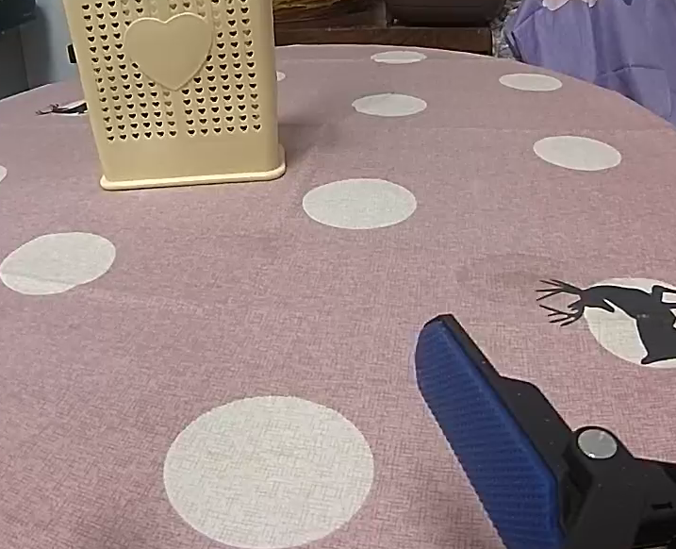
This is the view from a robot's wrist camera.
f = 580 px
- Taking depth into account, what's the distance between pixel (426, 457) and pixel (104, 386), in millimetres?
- My estimate is 131 mm.
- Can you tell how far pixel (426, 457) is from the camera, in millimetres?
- 197 mm from the camera.
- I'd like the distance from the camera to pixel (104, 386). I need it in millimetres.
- Approximately 224 mm.
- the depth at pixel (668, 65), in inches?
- I'd estimate 31.5 in.
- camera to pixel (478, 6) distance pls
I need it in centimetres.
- 84.7 cm, roughly.
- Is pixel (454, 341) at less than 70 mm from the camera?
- no
